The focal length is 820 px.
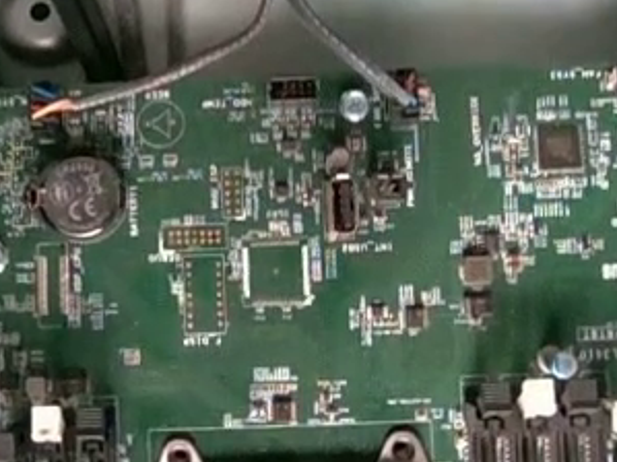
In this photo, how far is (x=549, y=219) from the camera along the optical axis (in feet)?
0.703

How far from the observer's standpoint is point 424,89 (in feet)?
0.702

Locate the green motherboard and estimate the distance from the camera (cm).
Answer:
(401,333), 21.0 cm

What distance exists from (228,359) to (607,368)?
0.096m

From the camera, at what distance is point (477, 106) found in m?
0.215

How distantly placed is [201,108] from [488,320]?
0.091 m

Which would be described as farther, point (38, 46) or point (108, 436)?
point (38, 46)

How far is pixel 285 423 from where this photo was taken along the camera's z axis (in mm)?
207

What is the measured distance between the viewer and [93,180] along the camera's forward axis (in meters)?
0.201

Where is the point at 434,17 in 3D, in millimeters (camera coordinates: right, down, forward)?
(35, -60, 231)

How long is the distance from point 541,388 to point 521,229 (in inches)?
1.66

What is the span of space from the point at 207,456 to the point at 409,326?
61mm

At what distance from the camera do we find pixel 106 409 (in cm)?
20.2

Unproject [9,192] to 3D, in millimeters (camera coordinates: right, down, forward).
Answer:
(-78, -10, 206)

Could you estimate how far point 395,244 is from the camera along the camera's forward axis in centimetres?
21.1

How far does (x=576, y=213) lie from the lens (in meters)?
0.215
